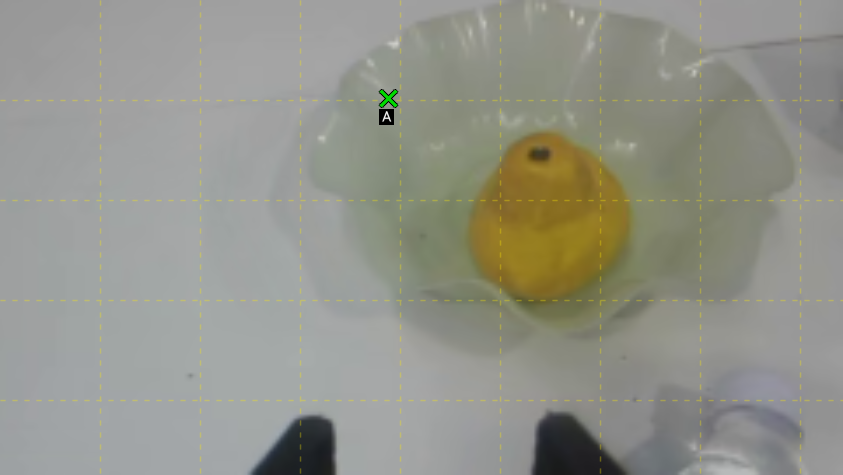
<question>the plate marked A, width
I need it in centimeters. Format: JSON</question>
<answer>{"value_cm": 21.0}</answer>
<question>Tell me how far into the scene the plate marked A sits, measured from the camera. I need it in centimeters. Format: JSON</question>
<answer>{"value_cm": 41.4}</answer>
